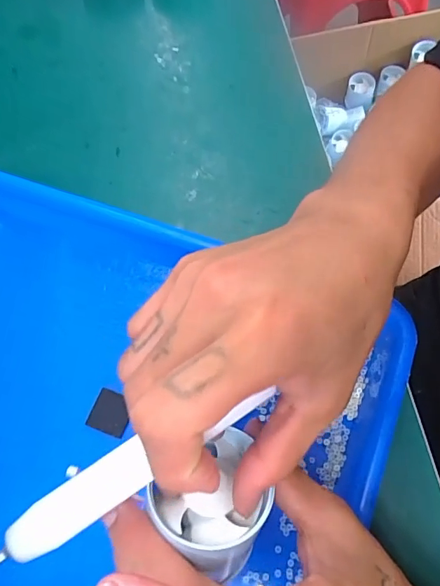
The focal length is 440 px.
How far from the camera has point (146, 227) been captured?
31.2 centimetres

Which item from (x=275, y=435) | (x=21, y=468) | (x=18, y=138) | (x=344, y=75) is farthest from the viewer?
(x=344, y=75)

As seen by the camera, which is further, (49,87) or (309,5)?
(309,5)

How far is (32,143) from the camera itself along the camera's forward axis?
376mm

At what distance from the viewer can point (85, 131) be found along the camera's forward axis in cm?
37.2

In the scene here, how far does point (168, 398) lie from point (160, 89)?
32.4cm

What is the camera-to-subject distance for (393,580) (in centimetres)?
18.7

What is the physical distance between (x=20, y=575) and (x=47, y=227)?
0.213 metres

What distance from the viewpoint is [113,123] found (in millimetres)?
373

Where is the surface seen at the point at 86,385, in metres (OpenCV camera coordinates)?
(-0.087, 0.062, 0.312)

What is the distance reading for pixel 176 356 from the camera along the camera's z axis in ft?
0.494

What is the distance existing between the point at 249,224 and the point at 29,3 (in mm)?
292

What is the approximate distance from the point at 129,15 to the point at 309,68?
1.628 feet

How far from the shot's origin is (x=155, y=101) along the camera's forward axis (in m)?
0.377

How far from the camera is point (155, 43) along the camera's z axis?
1.295 ft

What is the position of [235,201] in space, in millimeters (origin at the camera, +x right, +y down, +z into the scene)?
(13, -70, 341)

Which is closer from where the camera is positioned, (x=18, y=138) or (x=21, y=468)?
(x=21, y=468)

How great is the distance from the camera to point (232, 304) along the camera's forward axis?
144 millimetres

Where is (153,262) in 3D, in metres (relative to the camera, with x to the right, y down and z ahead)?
(-0.045, -0.021, 0.316)

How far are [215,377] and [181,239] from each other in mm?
189

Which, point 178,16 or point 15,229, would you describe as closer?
point 15,229

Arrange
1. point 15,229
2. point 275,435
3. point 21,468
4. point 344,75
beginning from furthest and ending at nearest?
point 344,75 > point 15,229 > point 21,468 > point 275,435

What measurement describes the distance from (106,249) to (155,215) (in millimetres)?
45
